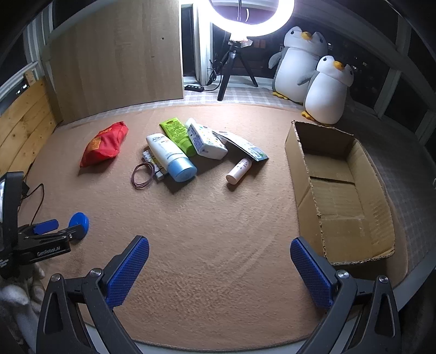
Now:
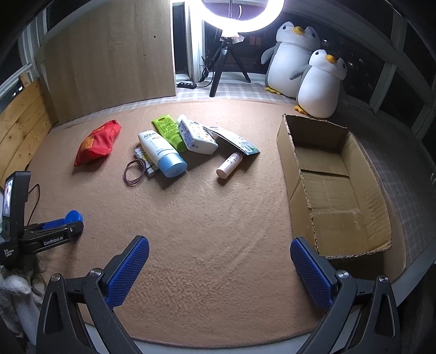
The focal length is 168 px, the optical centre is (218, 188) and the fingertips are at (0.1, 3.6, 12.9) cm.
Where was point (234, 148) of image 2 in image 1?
[243, 154]
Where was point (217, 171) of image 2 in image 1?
[227, 177]
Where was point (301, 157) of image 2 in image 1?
[309, 164]
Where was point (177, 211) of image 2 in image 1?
[187, 216]
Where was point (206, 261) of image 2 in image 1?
[216, 266]
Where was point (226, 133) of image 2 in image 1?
[235, 138]
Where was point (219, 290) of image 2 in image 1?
[228, 295]
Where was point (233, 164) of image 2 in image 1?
[243, 170]
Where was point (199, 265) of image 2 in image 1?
[208, 270]
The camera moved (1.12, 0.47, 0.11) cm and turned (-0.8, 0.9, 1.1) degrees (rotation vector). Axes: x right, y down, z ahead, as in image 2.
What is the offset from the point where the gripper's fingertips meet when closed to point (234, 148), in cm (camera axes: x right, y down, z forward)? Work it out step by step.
Same point in image 1: (243, 154)
Lens distortion: small
Without the rotation = (243, 154) rotated by (0.8, -0.9, -1.1) degrees = (240, 151)
Disparity in x = 240 − 234 = 6 px, too small to triangulate
Depth by eye ≈ 31.4 cm
Right of the camera ≈ 3.0 cm
Down from the camera ≈ -7.7 cm
From the fingertips = (right, down, depth) − fingertips = (3.0, -7.7, 31.4) − (0.1, 3.6, 12.9) = (2.9, -11.3, 18.5) cm
Between the fingers? no
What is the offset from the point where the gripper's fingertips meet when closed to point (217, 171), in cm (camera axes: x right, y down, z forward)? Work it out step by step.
Same point in image 1: (227, 177)
Lens distortion: small
Without the rotation = (227, 177) rotated by (0.8, -0.9, -1.1) degrees = (224, 175)
Disparity in x = 224 − 217 = 7 px, too small to triangulate
Depth by eye ≈ 26.8 cm
Right of the camera = (x − centre x) × depth / focal length = (217 − 218) × 26.8 / 168 = -0.2 cm
Down from the camera = (y − centre y) × depth / focal length = (171 − 188) × 26.8 / 168 = -2.7 cm
From the fingertips = (right, down, depth) − fingertips = (-0.2, -2.7, 26.8) − (0.1, 3.6, 12.9) = (-0.3, -6.3, 13.9) cm
Between the fingers? no
